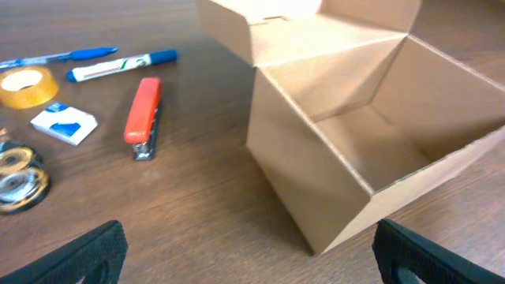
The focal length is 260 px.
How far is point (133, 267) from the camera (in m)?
0.195
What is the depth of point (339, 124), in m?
0.321
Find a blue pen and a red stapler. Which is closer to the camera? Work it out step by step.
Blue pen: at (80, 74), depth ≈ 31.1 cm
Red stapler: at (140, 130), depth ≈ 22.9 cm
Depths: 22.9 < 31.1
Closer: red stapler
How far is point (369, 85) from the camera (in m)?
0.315
